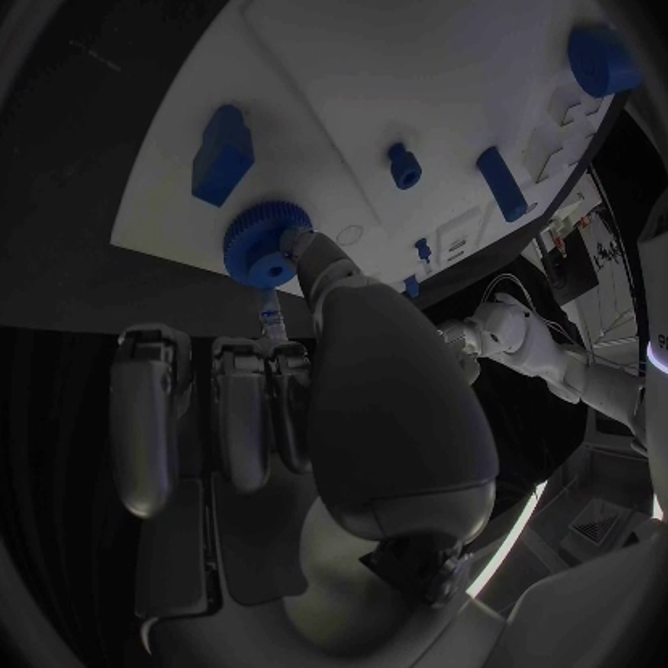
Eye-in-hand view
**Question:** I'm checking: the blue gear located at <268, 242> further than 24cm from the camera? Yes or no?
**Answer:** No

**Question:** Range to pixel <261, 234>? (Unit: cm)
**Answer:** Maybe 10.9cm.

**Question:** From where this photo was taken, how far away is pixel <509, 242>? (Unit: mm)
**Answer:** Maybe 344mm.

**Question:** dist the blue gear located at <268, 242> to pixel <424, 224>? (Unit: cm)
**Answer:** Looks like 15.0cm.

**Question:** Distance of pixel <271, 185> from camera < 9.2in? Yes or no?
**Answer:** Yes

